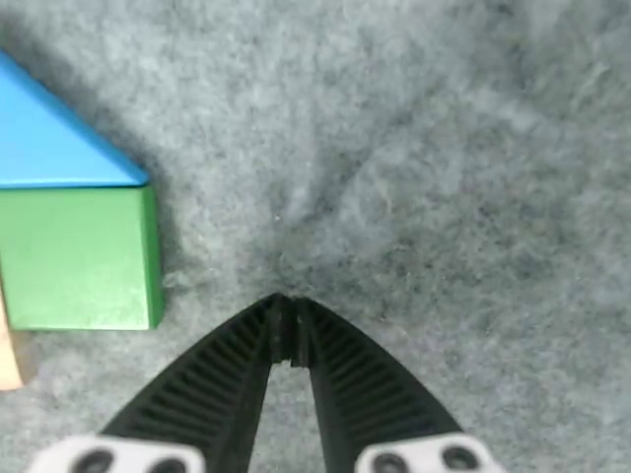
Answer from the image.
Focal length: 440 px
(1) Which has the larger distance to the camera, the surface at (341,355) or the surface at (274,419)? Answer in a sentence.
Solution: As for the surface at (341,355) and the surface at (274,419), the farther away is the surface at (274,419).
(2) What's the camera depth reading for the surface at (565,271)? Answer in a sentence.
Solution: The range from the camera to the surface at (565,271) is 116 mm.
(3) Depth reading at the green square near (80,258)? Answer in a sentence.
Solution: The depth at the green square near (80,258) is 105 mm.
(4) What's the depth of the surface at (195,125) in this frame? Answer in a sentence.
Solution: As far as I can tell, the surface at (195,125) is 106 mm from the camera.
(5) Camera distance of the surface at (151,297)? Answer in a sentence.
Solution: The camera's distance to the surface at (151,297) comes out to 108 mm.
